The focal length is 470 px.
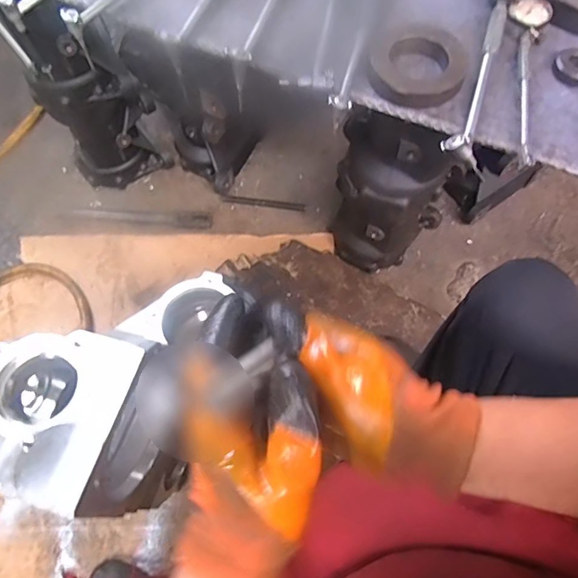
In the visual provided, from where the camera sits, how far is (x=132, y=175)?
110.4 cm

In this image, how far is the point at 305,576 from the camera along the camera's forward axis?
0.473 m

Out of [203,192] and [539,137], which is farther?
[203,192]

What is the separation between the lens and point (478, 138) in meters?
0.564

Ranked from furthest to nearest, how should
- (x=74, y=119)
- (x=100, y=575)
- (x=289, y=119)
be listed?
(x=289, y=119) → (x=74, y=119) → (x=100, y=575)

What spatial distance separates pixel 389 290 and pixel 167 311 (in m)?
0.487

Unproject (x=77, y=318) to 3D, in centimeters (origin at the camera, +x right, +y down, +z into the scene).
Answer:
(-42.4, 6.1, 95.3)

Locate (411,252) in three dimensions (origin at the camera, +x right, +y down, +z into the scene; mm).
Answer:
(267, -77, 1035)

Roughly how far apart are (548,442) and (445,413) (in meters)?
0.072

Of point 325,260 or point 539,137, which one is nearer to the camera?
point 539,137

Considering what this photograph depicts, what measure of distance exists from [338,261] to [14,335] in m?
0.665

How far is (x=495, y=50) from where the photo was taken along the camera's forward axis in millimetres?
605

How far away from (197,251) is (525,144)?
67.2 cm

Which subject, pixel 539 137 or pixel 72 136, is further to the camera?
pixel 72 136

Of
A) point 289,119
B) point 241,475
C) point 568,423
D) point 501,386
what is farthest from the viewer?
point 289,119

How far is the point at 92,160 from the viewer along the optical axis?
1.061m

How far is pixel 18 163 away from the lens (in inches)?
41.10

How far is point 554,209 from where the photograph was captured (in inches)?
42.69

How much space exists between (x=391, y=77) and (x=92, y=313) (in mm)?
709

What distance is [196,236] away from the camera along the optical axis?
1039 millimetres

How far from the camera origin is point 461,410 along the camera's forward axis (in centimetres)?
28.4

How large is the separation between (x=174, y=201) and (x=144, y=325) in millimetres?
480

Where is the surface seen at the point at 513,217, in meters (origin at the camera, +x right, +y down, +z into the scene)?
(0.493, -0.156, 1.051)
